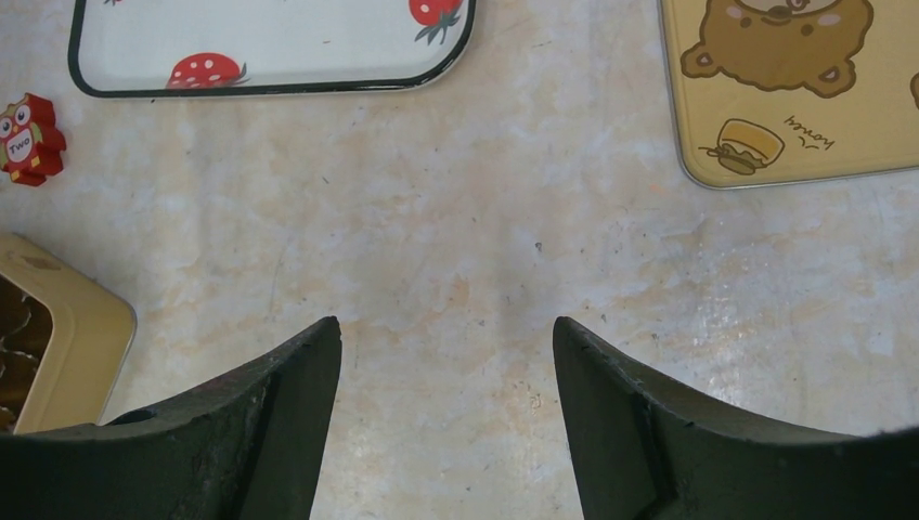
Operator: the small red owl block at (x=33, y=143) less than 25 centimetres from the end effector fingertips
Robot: No.
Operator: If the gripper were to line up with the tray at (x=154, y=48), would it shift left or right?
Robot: Left.
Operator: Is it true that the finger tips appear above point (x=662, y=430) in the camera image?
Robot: Yes.
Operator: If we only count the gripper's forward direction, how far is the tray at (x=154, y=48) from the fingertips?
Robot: 30.4 centimetres.
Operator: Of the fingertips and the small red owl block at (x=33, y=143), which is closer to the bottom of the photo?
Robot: The fingertips.
